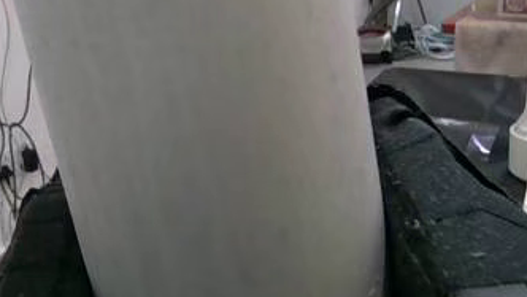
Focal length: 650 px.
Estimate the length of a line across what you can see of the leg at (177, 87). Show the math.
Real size ≈ 3.2 cm
Edges: (45, 109), (360, 57)
Size in pixels = √((360 - 45)² + (109 - 57)²) = 319 px
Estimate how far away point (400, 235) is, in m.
0.06
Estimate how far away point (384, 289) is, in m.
0.07
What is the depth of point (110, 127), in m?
0.06
